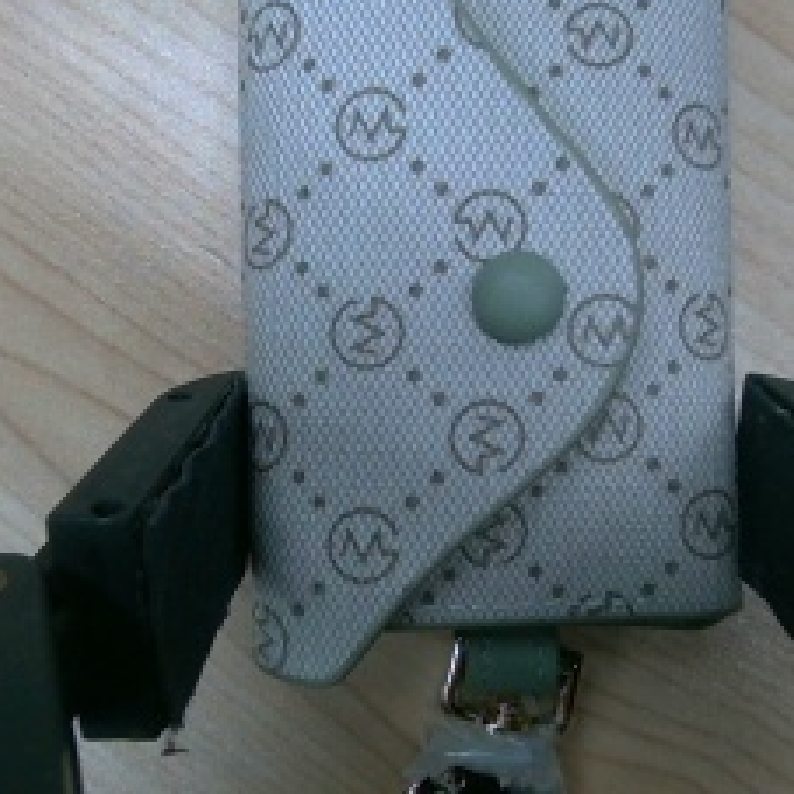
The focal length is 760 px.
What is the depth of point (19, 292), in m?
0.111
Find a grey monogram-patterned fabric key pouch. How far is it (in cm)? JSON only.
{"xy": [484, 92], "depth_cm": 7.6}
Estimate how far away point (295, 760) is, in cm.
11.0
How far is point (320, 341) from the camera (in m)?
0.079
